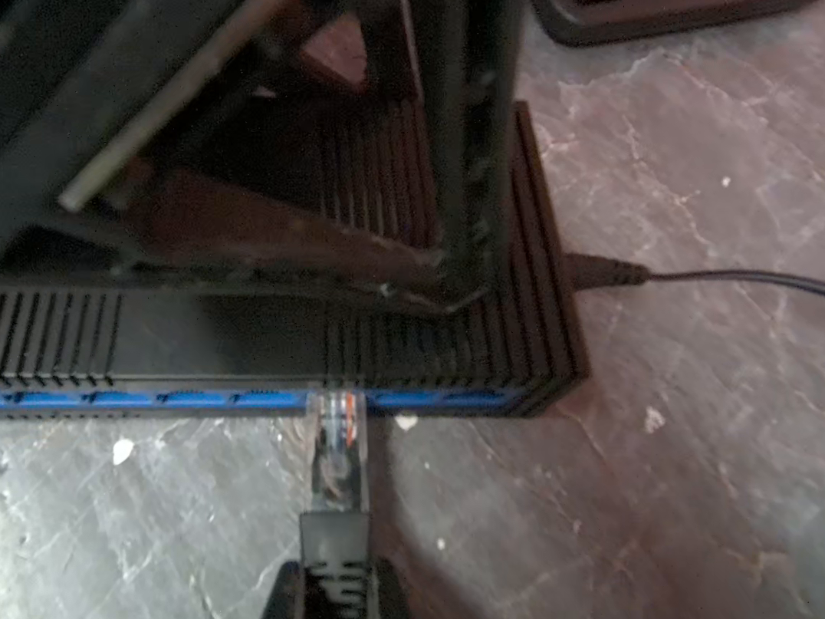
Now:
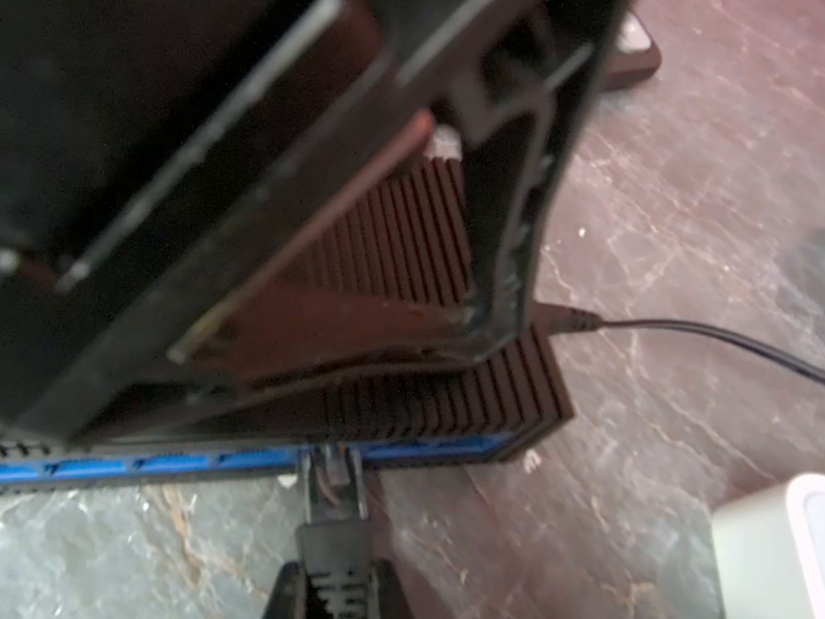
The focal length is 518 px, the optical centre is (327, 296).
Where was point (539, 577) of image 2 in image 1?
[656, 535]
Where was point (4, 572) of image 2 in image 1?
[168, 482]
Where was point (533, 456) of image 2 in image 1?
[655, 416]
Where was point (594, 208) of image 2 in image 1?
[743, 153]
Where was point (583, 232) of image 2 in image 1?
[728, 181]
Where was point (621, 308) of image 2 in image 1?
[768, 266]
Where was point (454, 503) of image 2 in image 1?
[569, 456]
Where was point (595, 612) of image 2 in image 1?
[716, 575]
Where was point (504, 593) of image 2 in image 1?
[618, 546]
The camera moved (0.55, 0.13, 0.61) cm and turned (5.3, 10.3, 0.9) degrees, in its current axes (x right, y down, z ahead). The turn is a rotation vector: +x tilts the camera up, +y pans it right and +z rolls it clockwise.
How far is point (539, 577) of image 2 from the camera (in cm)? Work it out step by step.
In image 1: (656, 535)
Lens distortion: small, but non-square pixels can throw off triangulation
Depth by eye ≈ 11.2 cm
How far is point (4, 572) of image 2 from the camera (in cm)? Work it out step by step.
In image 1: (168, 482)
Lens distortion: small, but non-square pixels can throw off triangulation
Depth by eye ≈ 9.3 cm
